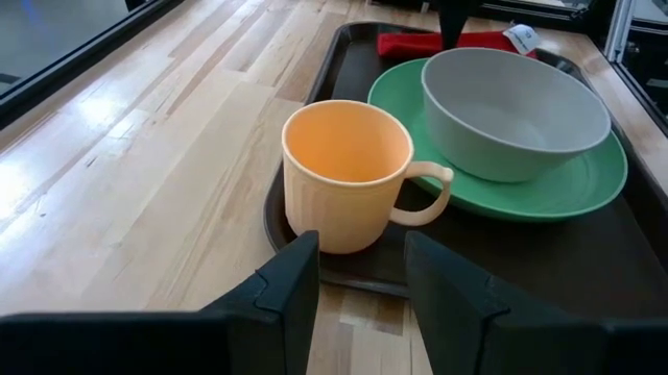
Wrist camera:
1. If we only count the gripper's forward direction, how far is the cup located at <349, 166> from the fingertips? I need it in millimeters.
About 173 millimeters along the axis.
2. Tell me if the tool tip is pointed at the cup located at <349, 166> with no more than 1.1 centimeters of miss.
No
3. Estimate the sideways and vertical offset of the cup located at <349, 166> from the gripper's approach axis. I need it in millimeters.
Go 1 millimeter to the left and 21 millimeters down.
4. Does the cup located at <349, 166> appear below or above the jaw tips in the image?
The cup located at <349, 166> appears above the jaw tips in the image.
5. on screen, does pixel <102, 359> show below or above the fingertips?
In the image, pixel <102, 359> is below the fingertips.
